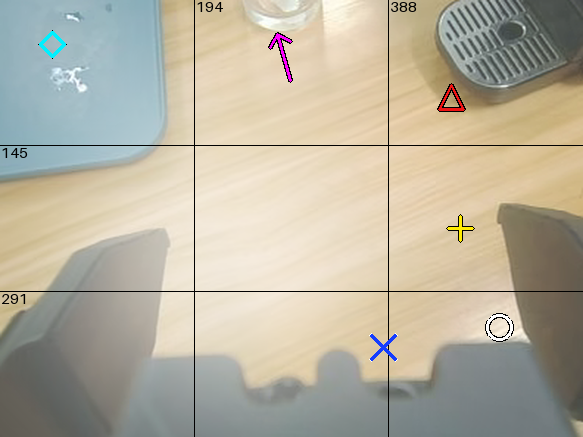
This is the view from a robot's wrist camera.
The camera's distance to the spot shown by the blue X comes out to 273mm.
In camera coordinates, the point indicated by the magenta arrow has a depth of 372mm.
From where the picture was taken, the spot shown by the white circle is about 272mm away.
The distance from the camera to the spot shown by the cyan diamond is 381mm.
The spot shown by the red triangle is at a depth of 338mm.
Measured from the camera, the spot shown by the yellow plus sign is 299mm away.
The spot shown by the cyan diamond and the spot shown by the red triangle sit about 319mm from each other.
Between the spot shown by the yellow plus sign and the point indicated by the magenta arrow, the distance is 214mm.
